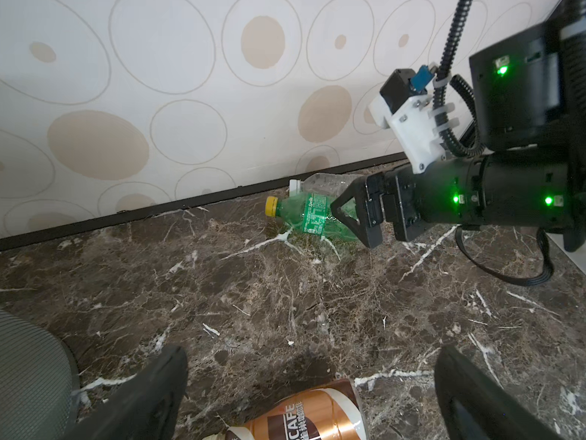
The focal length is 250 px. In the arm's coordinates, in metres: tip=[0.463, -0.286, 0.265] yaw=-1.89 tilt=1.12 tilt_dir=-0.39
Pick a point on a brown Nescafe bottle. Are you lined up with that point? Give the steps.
Brown Nescafe bottle: pixel (319, 415)
Spot straight below the gripper: (279, 402)
Gap right in the picture ≈ 0.038 m
Gap up in the picture ≈ -0.011 m
Picture right, in the arm's axes = (cos(yaw), sin(yaw)) = (cos(-1.89), sin(-1.89)) = (-0.314, -0.949)
Picture up, in the arm's axes = (-sin(yaw), cos(yaw)) = (0.949, -0.314)
Move = gap right × picture right + gap up × picture up = 0.038 × (-0.314, -0.949) + (-0.011) × (0.949, -0.314) = (-0.022, -0.033) m
New position = tip + move = (0.463, -0.286) + (-0.022, -0.033) = (0.441, -0.319) m
Length of the move = √((-0.022)² + (-0.033)²) = 0.040 m
Lined up (within 0.02 m)? 0.040 ≥ 0.02, so no
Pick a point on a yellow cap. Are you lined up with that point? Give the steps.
Yellow cap: pixel (272, 202)
Spot straight below the gripper: (279, 402)
Gap right in the picture ≈ -0.028 m
Gap up in the picture ≈ 0.239 m
Picture right, in the arm's axes = (cos(yaw), sin(yaw)) = (cos(-1.89), sin(-1.89)) = (-0.314, -0.949)
Picture up, in the arm's axes = (-sin(yaw), cos(yaw)) = (0.949, -0.314)
Move = gap right × picture right + gap up × picture up = -0.028 × (-0.314, -0.949) + 0.239 × (0.949, -0.314) = (0.236, -0.048) m
New position = tip + move = (0.463, -0.286) + (0.236, -0.048) = (0.699, -0.334) m
Length of the move = √(0.236² + (-0.048)²) = 0.241 m
Lined up (within 0.02 m)? 0.241 ≥ 0.02, so no
